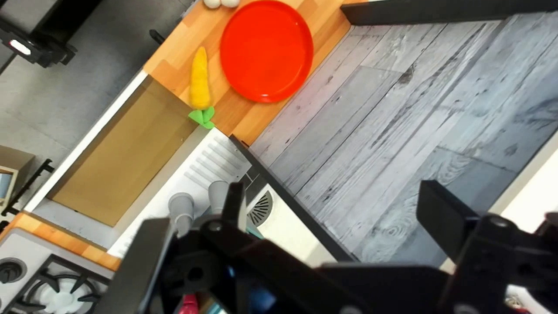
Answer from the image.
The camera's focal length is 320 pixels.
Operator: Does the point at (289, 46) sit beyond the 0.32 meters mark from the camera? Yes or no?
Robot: Yes.
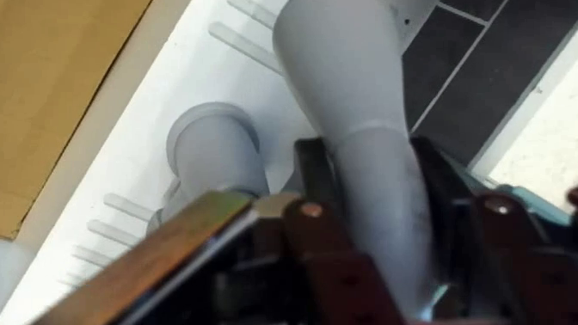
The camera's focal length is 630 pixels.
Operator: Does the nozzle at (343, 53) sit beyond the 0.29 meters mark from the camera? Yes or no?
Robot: No.
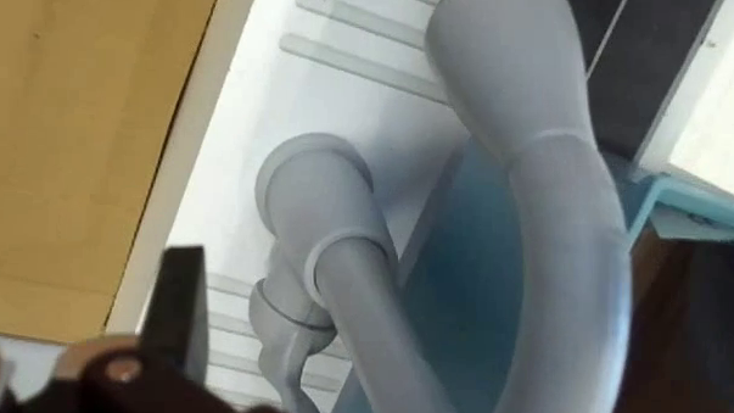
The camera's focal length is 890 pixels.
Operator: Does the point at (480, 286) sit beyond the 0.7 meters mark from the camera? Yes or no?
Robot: No.
